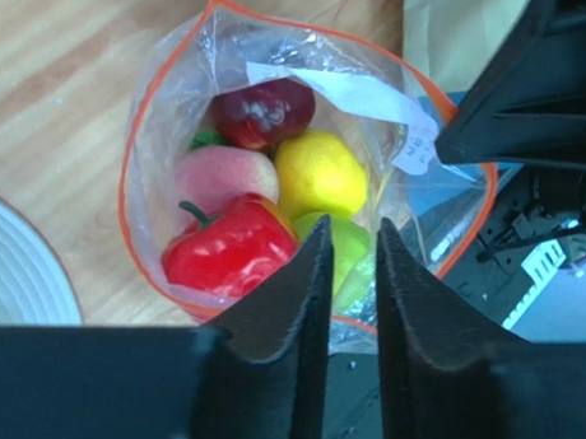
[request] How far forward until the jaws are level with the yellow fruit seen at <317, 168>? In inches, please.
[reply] 5.6
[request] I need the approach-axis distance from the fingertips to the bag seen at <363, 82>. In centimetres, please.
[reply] 11.0
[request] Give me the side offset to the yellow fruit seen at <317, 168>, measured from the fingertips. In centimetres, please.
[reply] left 2.7
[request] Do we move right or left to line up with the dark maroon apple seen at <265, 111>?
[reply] left
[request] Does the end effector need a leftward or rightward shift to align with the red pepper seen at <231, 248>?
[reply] left
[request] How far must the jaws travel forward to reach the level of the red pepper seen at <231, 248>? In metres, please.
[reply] 0.060
